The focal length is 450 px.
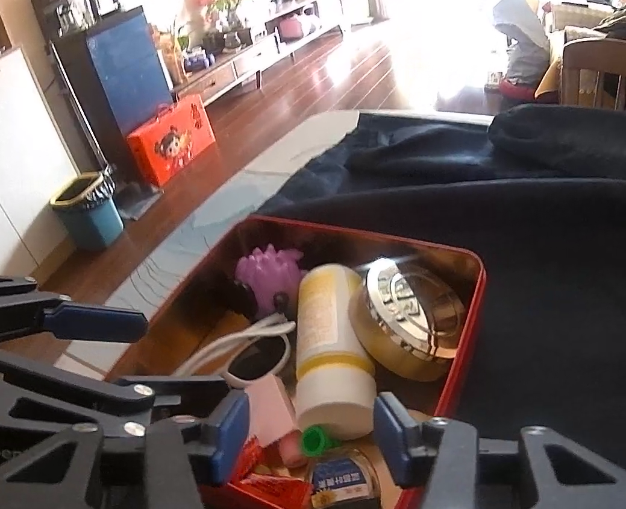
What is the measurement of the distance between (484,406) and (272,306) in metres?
0.15

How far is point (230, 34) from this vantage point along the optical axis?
9.219ft

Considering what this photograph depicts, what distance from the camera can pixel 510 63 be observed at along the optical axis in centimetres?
215.1

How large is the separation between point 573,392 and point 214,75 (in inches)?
107.79

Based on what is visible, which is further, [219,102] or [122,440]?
[219,102]

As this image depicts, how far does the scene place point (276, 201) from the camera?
1.485 feet

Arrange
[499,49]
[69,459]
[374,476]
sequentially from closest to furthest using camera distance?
[69,459] < [374,476] < [499,49]

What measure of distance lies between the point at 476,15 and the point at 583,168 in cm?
295.2

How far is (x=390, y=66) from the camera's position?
122.60 inches

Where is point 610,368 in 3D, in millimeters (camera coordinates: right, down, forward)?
(195, 70, 240)

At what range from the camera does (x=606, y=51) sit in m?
0.73

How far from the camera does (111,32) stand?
181.1cm

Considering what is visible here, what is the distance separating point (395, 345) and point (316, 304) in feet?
0.19

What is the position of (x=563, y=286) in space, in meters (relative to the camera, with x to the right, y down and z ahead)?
(0.187, 0.020, 0.300)

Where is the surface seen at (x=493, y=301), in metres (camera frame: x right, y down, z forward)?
(0.129, 0.032, 0.305)

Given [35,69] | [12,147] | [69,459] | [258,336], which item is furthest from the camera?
[35,69]

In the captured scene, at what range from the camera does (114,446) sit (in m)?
0.08

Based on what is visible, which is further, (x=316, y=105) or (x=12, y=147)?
(x=316, y=105)

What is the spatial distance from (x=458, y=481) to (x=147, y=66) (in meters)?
2.40

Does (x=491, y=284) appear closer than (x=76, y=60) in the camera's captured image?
Yes

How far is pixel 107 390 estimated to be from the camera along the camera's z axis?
13.1cm

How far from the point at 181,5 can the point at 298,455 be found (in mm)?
3108

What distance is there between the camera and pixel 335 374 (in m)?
0.23
